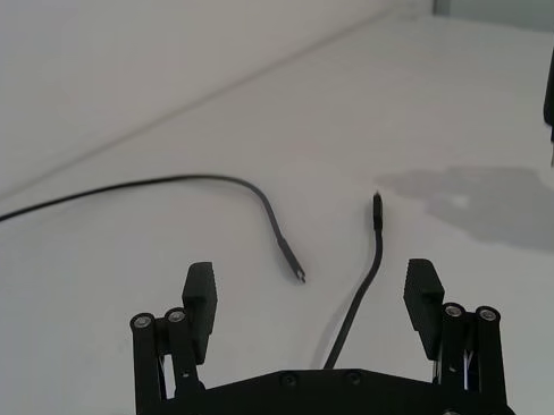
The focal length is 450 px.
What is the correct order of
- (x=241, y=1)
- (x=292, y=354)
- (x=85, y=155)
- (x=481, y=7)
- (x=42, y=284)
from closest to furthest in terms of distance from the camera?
(x=292, y=354), (x=42, y=284), (x=85, y=155), (x=241, y=1), (x=481, y=7)

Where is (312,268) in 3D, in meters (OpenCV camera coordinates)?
(0.026, 0.043, 0.317)

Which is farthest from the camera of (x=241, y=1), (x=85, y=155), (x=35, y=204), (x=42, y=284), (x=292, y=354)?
(x=241, y=1)

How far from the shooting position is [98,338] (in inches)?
11.16

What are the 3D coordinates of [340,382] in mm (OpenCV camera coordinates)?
(16, 44, 109)

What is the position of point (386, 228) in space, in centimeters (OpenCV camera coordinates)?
(8.4, 1.6, 33.7)

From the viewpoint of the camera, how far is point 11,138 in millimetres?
423

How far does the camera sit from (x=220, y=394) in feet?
0.355

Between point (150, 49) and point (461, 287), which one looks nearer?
point (461, 287)

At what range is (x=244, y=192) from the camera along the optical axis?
0.401 metres

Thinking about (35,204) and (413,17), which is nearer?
(35,204)

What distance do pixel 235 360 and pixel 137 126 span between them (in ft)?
1.109

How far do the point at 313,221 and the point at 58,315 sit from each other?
7.69 inches

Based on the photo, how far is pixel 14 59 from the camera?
40.0cm

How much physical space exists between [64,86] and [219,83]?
195 millimetres

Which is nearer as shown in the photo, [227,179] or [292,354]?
[292,354]

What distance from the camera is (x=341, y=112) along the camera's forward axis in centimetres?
50.5

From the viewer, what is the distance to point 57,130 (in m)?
0.452

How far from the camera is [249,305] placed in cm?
29.5

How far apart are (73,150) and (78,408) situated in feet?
0.982

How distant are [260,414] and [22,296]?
277 millimetres

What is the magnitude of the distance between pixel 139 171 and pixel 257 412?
0.370m

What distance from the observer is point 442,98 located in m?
0.498
